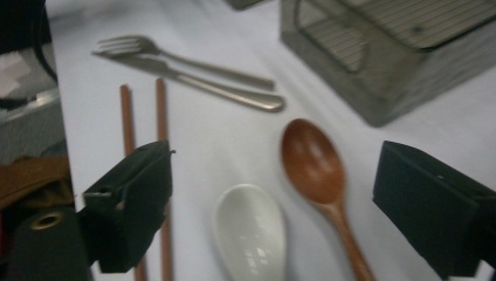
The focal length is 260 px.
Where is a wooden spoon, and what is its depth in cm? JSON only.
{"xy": [318, 170], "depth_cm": 17.1}
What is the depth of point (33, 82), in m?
1.318
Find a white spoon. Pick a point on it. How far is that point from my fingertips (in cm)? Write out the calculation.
Where the fingertips would meet: at (267, 154), depth ~ 11.2 cm
White spoon: at (248, 231), depth ~ 15.7 cm
Forward = object depth - fingertip depth = 15.7 - 11.2 = 4.5 cm
Right of the fingertips ~ -0.8 cm
Down from the fingertips ~ 5.0 cm
Straight-line distance = sqrt(forward**2 + right**2 + down**2) = sqrt(4.5**2 + (-0.8)**2 + 5.0**2) = 6.8 cm
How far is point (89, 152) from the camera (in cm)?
21.3
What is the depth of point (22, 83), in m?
1.317
